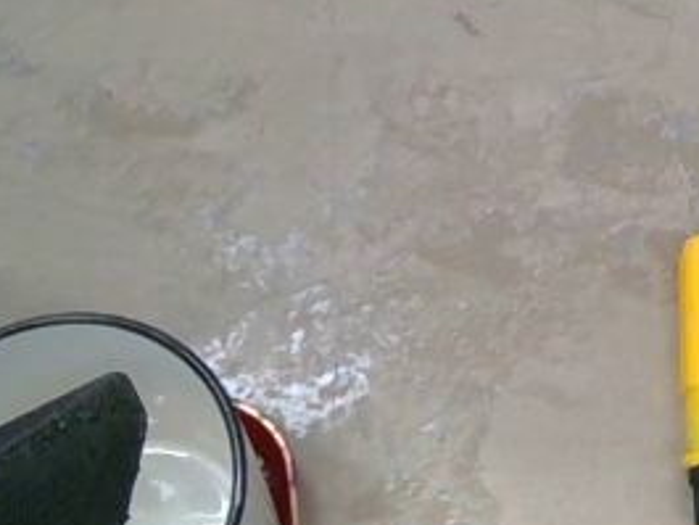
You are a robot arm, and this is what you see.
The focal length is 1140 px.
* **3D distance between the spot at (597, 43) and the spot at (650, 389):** 5.4 inches
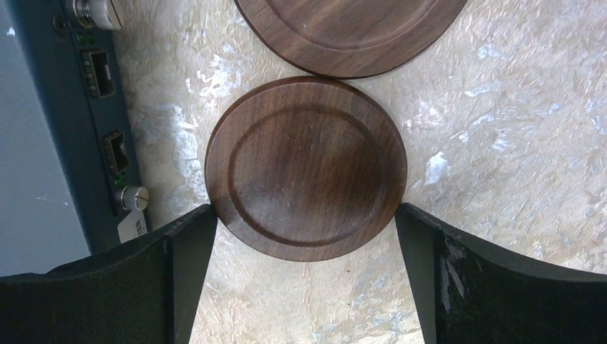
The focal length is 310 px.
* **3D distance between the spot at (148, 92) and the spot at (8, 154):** 2.0 inches
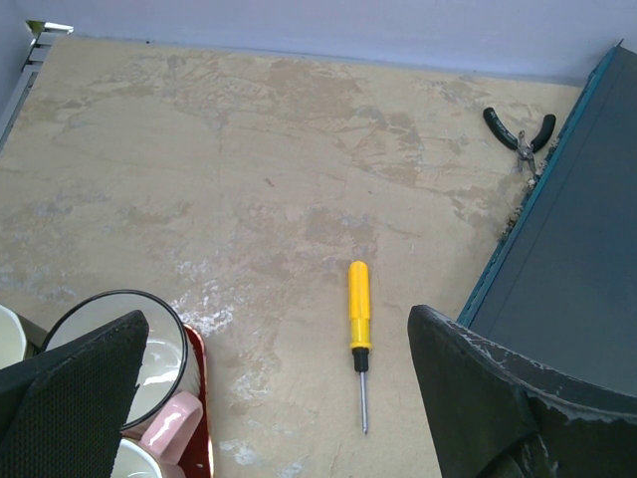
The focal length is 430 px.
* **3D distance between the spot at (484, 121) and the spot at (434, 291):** 9.1 inches
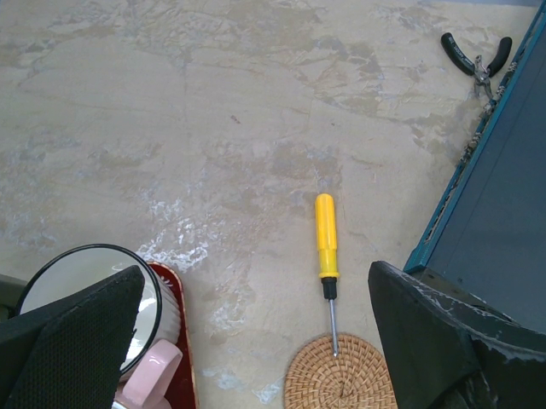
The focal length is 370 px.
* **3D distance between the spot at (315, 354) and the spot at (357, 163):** 7.6 inches
